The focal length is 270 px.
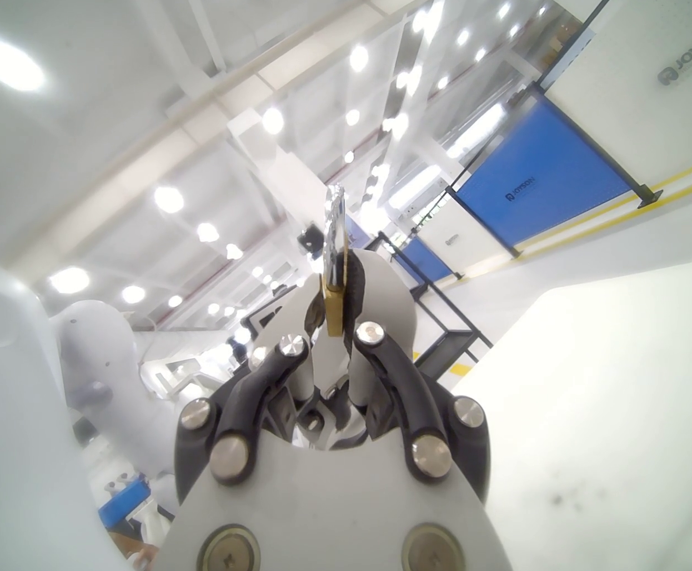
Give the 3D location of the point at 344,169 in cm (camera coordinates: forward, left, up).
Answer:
(562.7, 5.8, 252.5)

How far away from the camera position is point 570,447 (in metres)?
0.312

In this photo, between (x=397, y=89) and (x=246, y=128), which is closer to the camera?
(x=246, y=128)

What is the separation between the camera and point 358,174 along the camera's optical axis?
236.76 inches

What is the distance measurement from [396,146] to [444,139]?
5.397ft

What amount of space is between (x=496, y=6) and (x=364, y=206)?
4.467m

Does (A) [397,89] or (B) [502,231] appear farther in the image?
(A) [397,89]

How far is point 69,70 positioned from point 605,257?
4.399 meters

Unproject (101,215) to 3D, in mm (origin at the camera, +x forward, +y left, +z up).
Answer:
(2586, 2574, 730)

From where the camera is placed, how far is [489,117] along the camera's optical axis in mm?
5745

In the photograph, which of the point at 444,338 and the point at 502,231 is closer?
the point at 444,338

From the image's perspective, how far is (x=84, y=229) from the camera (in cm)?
256.9

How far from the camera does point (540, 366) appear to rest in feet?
1.513

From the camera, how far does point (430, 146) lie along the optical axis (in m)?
6.074

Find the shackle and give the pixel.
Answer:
(334, 238)

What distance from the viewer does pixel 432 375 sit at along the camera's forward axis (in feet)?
4.123

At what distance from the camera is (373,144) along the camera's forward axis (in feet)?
18.595

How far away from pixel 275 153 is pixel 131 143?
1634mm
